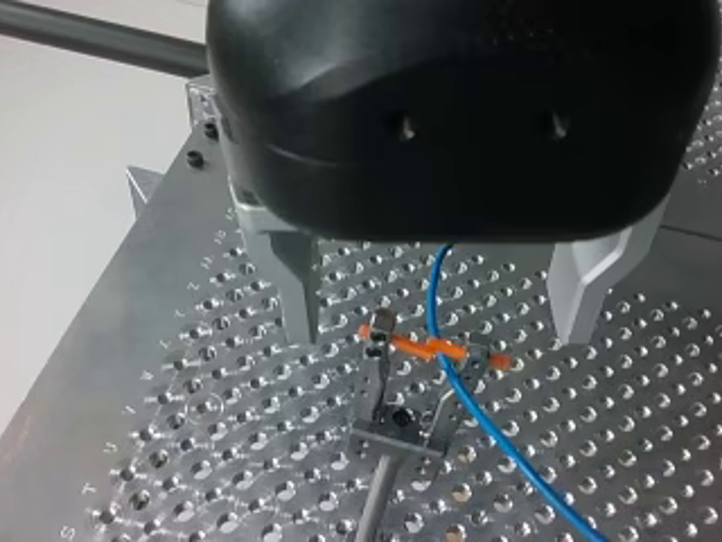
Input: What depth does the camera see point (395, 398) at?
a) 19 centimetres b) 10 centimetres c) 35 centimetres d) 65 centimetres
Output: c
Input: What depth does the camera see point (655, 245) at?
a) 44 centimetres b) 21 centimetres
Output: a
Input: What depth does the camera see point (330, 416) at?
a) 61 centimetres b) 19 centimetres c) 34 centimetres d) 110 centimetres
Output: c
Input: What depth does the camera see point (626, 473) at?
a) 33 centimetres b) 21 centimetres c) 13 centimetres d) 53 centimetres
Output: a
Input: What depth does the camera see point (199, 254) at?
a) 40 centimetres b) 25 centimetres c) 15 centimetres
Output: a
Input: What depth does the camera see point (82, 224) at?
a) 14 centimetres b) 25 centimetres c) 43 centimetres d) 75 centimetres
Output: c
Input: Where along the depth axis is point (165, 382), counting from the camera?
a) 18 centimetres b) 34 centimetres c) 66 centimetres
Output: b
